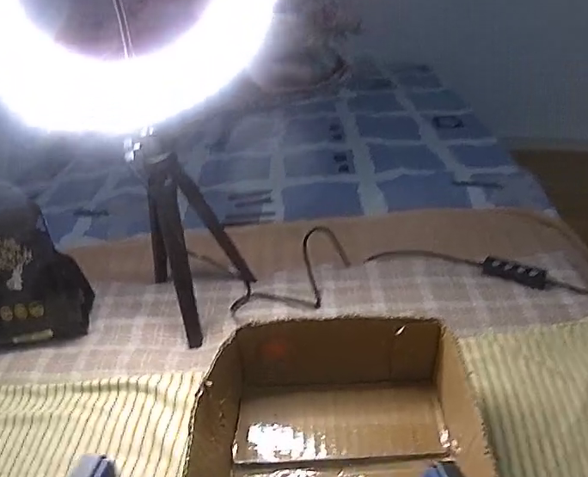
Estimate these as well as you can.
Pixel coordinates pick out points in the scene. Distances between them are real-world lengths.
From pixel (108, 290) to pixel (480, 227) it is 0.45 m.
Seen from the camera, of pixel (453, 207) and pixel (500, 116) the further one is pixel (500, 116).
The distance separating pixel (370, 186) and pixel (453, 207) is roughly 0.14 m.
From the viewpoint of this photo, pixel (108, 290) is 0.58 m away.
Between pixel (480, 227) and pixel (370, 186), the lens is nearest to pixel (480, 227).
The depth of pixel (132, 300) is 0.56 m.
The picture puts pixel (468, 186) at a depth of 0.75 m.
